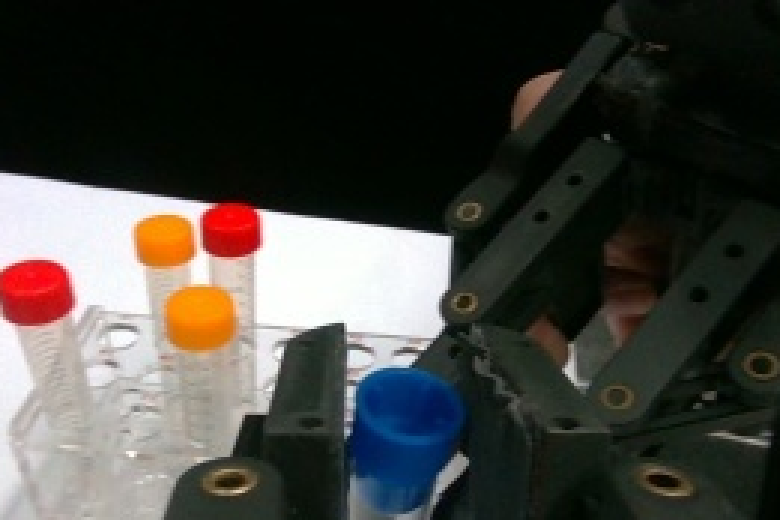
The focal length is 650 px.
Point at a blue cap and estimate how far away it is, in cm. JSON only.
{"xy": [410, 410], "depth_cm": 10.4}
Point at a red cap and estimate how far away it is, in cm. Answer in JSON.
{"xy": [31, 285], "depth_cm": 18.9}
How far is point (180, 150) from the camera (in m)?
1.113
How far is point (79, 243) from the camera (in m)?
0.457
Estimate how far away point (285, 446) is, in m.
0.074
